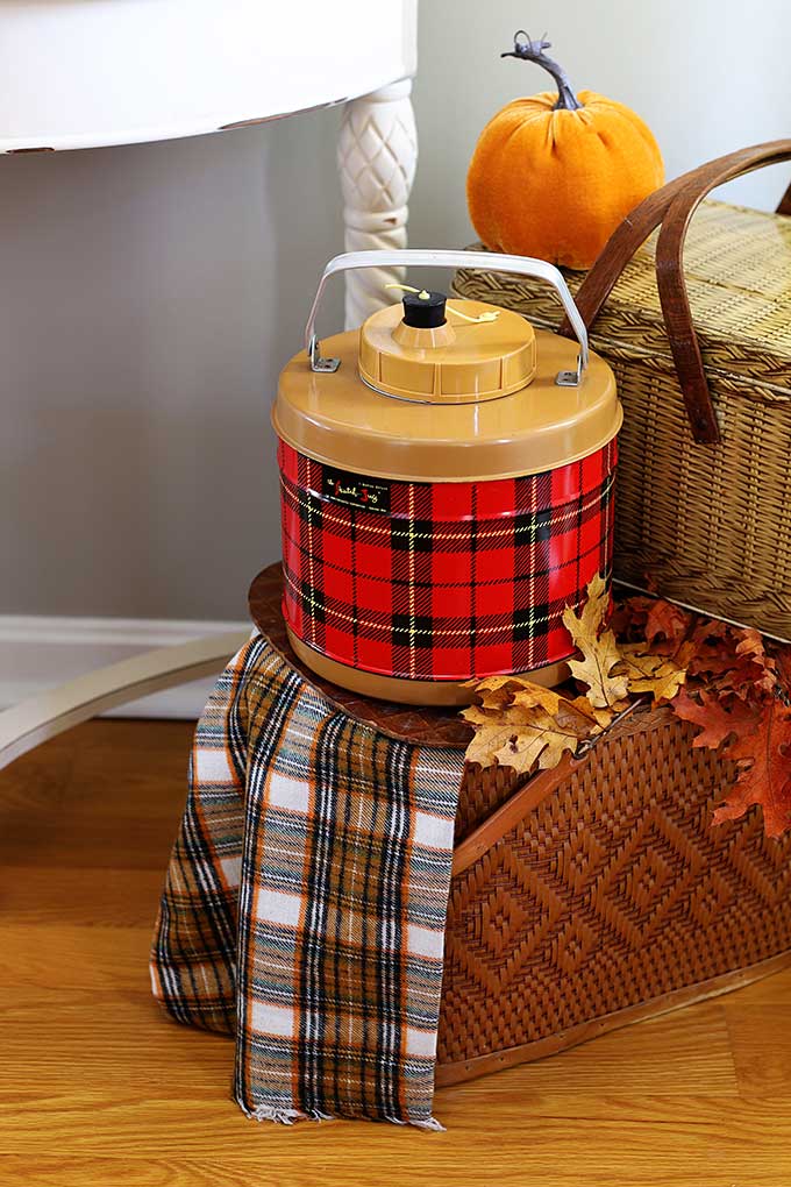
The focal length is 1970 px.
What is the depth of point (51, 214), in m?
1.72
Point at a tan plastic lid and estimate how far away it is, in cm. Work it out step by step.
Location: (437, 413)
Opposite edges: (275, 406), (618, 404)
Apparent size = √((618 − 275)² + (406 − 404)²) = 343 px
Actual size ≈ 23.4 cm
Depth = focal length × actual size / apparent size = 1970 × 23.4 / 343 = 134.4 cm
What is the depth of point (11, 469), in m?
1.85
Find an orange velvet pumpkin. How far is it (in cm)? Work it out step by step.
Location: (560, 170)
Opposite edges: (510, 250), (603, 97)
Apparent size = √((603 − 510)² + (250 − 97)²) = 179 px
Actual size ≈ 13.6 cm
Depth = focal length × actual size / apparent size = 1970 × 13.6 / 179 = 149.7 cm
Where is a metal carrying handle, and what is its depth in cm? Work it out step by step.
Location: (449, 261)
Opposite edges: (319, 285), (572, 299)
Apparent size = √((572 − 319)² + (299 − 285)²) = 253 px
Actual size ≈ 17.5 cm
Depth = focal length × actual size / apparent size = 1970 × 17.5 / 253 = 136.3 cm
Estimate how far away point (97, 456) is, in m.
1.84
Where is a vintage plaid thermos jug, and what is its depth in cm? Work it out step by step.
Location: (443, 489)
Opposite edges: (412, 703), (476, 254)
Apparent size = √((476 − 412)² + (703 − 254)²) = 454 px
Actual size ≈ 31.3 cm
Depth = focal length × actual size / apparent size = 1970 × 31.3 / 454 = 135.8 cm
